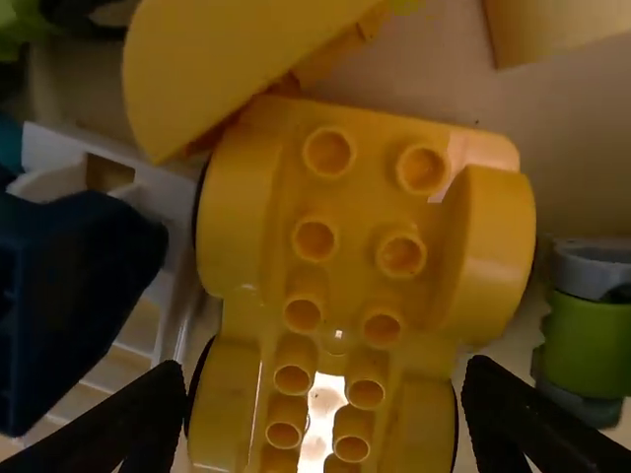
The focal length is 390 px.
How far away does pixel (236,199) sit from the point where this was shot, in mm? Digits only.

63

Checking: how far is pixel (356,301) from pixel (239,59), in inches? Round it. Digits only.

2

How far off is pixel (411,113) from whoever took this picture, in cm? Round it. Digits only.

9

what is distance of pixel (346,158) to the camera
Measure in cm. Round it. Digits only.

6

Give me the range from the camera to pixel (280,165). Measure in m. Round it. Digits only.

0.06

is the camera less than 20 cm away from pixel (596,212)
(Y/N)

Y

